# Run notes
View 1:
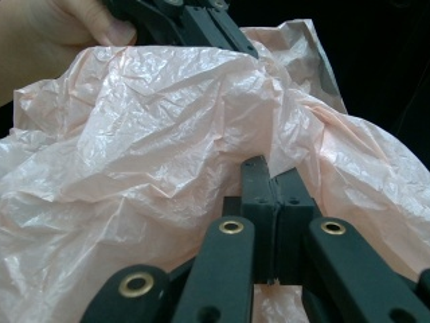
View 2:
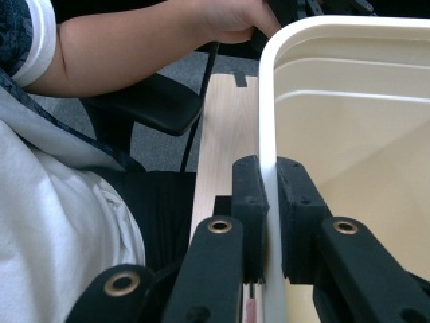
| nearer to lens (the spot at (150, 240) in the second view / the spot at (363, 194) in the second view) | the spot at (363, 194) in the second view |
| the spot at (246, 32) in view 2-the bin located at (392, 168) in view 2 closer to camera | the bin located at (392, 168) in view 2 |
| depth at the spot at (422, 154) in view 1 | 1.53 m |
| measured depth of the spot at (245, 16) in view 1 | 1.24 m |
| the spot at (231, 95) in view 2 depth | 0.58 m |
